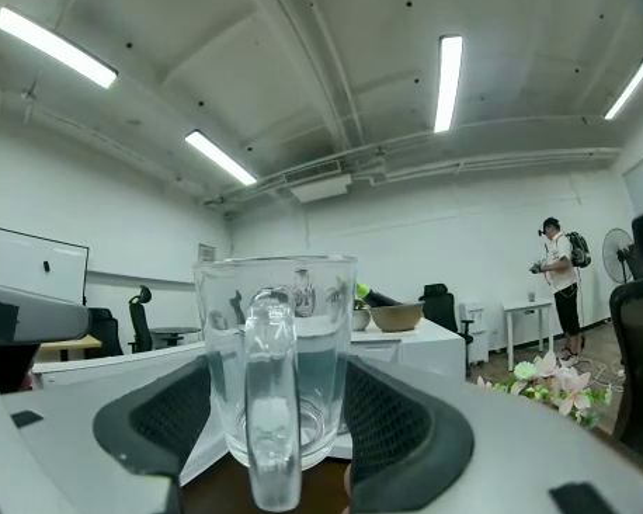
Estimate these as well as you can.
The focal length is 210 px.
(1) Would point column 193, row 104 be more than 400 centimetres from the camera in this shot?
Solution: no
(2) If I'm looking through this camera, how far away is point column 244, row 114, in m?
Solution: 2.468 metres
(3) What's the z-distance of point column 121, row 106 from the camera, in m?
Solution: 1.559 metres
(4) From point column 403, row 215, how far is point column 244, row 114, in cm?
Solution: 290.6 centimetres
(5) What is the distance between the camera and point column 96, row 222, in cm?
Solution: 184.6 centimetres
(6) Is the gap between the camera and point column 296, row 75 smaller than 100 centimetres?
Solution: no
